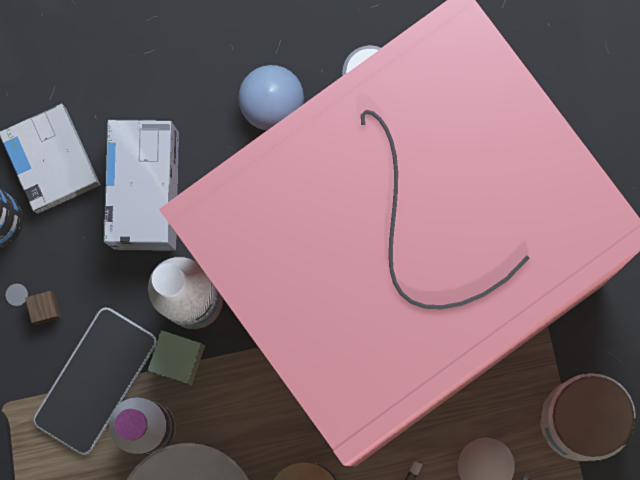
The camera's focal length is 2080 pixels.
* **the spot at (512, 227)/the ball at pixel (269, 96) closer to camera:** the spot at (512, 227)
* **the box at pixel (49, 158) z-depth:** 2.13 meters
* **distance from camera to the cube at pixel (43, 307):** 2.12 meters
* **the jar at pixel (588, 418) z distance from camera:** 1.96 meters
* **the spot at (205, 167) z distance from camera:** 2.15 meters
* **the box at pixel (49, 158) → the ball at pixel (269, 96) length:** 0.24 meters
